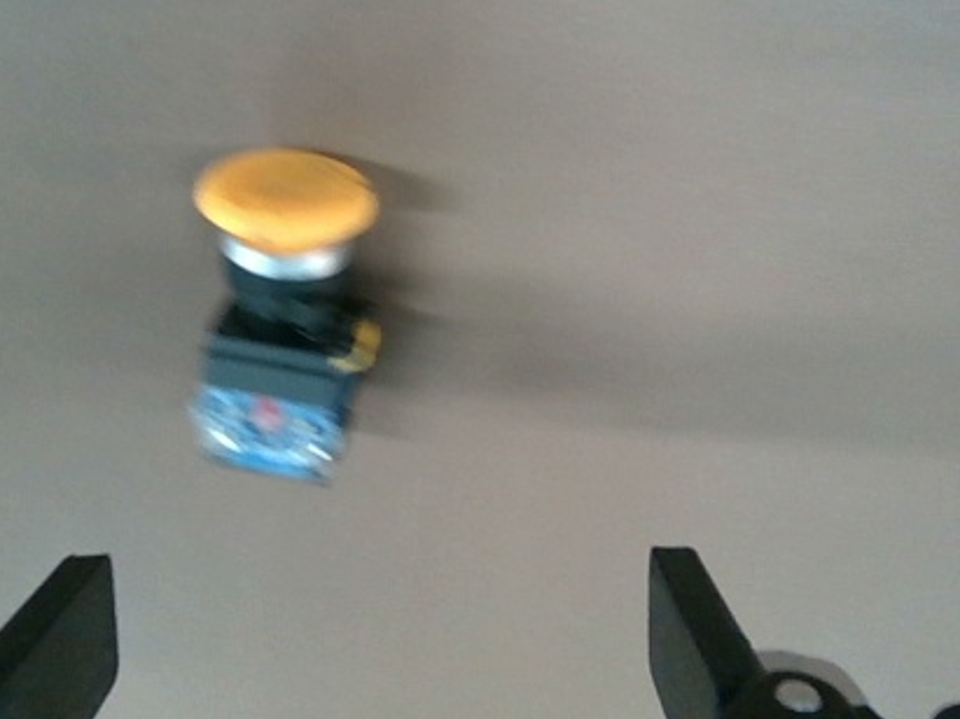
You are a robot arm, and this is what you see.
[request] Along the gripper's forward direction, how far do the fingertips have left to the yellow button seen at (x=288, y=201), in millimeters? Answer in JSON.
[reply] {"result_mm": 42}
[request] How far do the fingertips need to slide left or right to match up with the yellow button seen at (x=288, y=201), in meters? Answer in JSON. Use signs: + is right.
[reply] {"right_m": -0.024}
